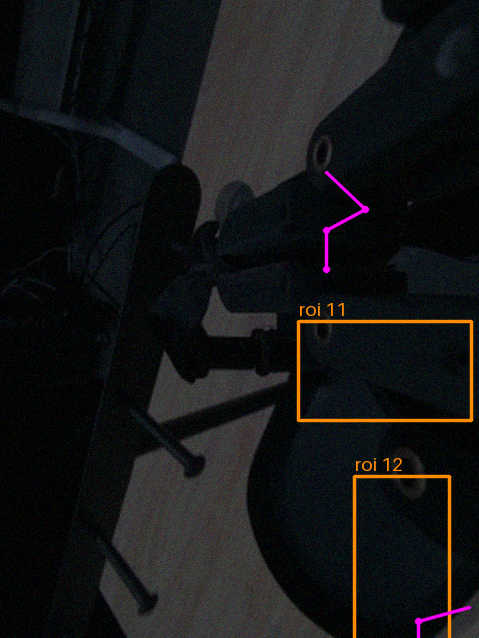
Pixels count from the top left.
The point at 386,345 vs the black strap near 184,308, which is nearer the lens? the point at 386,345
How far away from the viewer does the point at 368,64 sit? 0.3 m
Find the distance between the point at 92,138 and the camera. 1.7 m
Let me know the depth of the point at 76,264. 1.9 m
